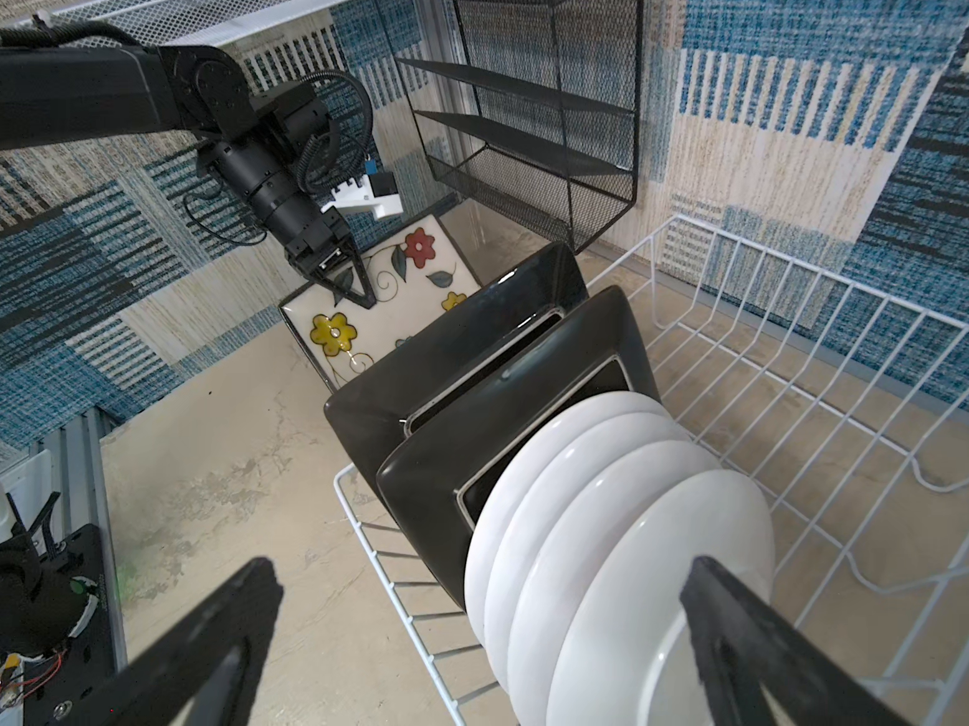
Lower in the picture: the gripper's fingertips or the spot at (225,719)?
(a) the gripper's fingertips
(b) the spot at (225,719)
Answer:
b
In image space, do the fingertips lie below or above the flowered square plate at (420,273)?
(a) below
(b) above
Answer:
a
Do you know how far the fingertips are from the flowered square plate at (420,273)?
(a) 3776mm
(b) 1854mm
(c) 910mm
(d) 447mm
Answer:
d
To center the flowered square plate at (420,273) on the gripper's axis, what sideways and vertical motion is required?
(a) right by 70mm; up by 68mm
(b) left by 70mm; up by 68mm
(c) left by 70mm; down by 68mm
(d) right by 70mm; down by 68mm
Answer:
c
